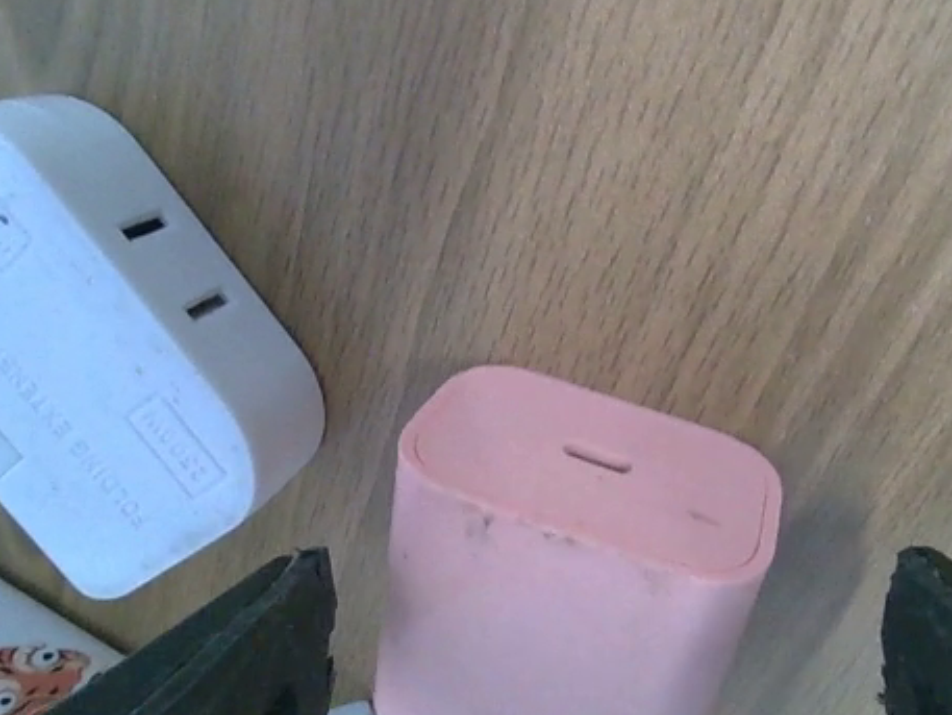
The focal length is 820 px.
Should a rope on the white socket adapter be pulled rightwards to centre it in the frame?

Yes

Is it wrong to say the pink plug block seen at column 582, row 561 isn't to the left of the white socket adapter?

No

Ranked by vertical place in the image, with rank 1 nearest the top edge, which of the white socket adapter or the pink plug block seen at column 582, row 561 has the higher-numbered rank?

The pink plug block

